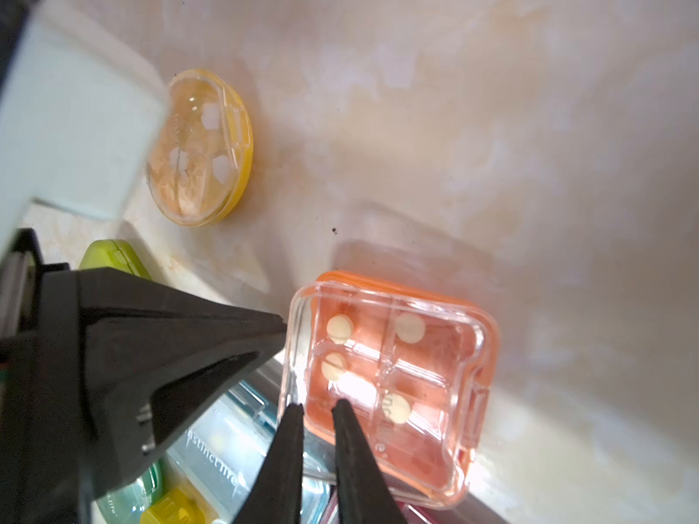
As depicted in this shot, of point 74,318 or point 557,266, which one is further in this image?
point 557,266

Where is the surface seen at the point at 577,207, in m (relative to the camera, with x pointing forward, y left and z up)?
(0.106, -0.075, 0.017)

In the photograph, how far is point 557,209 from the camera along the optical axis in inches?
4.26

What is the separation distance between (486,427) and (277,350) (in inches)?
3.68

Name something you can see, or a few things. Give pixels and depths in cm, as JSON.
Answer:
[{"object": "round yellow pillbox", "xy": [200, 149], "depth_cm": 15.3}, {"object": "square orange pillbox", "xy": [390, 385], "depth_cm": 12.6}]

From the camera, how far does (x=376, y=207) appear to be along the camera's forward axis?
0.13m

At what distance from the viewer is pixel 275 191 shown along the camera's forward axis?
0.15m

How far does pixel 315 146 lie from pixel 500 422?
5.23 inches

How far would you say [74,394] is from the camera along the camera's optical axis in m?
0.07

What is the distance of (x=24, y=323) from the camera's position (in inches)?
3.15

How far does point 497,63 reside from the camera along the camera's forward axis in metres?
0.11

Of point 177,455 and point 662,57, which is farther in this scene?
point 177,455

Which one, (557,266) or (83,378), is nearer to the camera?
(83,378)

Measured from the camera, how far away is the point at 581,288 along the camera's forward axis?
0.11 metres

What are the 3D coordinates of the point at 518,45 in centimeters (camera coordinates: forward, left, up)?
(10.8, -5.9, 7.1)

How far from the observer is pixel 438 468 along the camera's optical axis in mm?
118

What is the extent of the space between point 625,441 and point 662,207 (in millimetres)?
71

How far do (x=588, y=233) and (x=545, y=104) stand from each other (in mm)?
43
